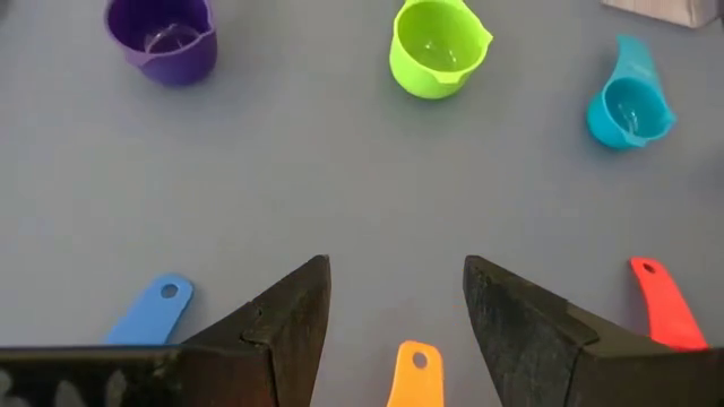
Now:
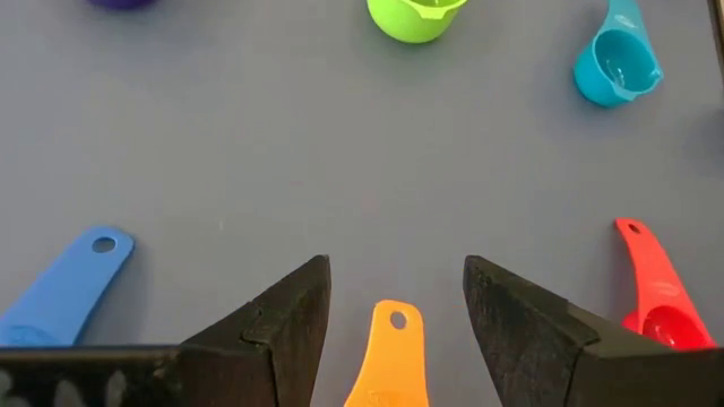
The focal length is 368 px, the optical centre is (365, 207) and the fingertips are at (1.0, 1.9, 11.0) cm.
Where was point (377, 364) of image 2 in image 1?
[401, 401]
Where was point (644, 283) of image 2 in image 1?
[657, 321]
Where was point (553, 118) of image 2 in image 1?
[567, 162]
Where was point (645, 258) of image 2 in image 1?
[659, 297]
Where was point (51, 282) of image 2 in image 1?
[129, 325]
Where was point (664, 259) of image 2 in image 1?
[679, 300]
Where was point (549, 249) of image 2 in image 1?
[562, 289]
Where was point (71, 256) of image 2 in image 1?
[143, 302]
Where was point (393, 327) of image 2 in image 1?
[415, 366]
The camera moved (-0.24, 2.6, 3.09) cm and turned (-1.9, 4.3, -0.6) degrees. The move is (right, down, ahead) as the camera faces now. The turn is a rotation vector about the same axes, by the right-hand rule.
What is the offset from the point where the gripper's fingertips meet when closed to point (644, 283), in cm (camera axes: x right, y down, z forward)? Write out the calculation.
Same point in image 1: (657, 321)
Lens distortion: small
With the camera's turn undone = (657, 321) rotated by (1.9, -4.3, 0.6) degrees = (611, 305)
Parallax in x = 611 - 644 = -33 px
Pixels from centre = 611 - 365 = 246 px
Depth = (focal length × move right - pixels from centre × move ahead) / parallax = (368 × (-0.24) - 246 × 3.09) / (-33) = (-88.32 - 760.14) / (-33) = -848.46 / (-33) = 25.7 cm
Right of the camera ≈ 19.8 cm
Down from the camera ≈ 5.4 cm
Offset = (right, down, depth) - fingertips = (19.8, 5.4, 25.7) - (1.0, 1.9, 11.0) = (18.8, 3.5, 14.7) cm
If I closed now, would that point be between the fingertips? no
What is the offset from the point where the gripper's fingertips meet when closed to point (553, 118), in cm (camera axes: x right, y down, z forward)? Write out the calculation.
Same point in image 1: (567, 162)
Lens distortion: small
With the camera's turn undone = (567, 162) rotated by (1.9, -4.3, 0.6) degrees = (534, 153)
Parallax in y = 153 - 118 = 35 px
Pixels from centre = 153 - 207 = -54 px
Depth = (focal length × move down - pixels from centre × move ahead) / parallax = (368 × 2.6 - (-54) × 3.09) / 35 = (956.8 - (-166.86)) / 35 = 1123.66 / 35 = 32.1 cm
Right of the camera ≈ 16.7 cm
Down from the camera ≈ -7.8 cm
Offset = (right, down, depth) - fingertips = (16.7, -7.8, 32.1) - (1.0, 1.9, 11.0) = (15.7, -9.7, 21.1) cm
If I closed now, would that point be between the fingertips? no
